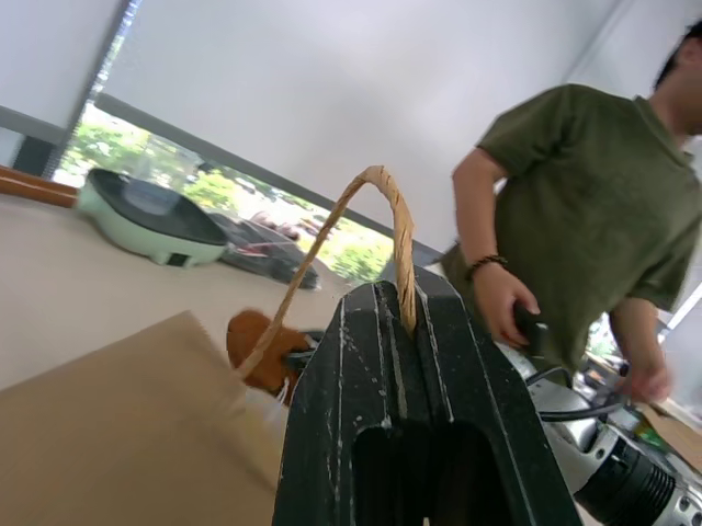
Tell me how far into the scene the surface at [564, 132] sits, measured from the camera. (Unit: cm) 91.0
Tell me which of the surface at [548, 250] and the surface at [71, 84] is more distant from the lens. surface at [548, 250]
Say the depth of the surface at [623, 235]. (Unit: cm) 90.3
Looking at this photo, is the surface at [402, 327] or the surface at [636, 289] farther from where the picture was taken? surface at [636, 289]
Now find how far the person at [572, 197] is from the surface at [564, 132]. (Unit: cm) 14.1
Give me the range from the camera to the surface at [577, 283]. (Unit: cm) 92.3
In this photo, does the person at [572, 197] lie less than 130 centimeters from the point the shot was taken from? yes
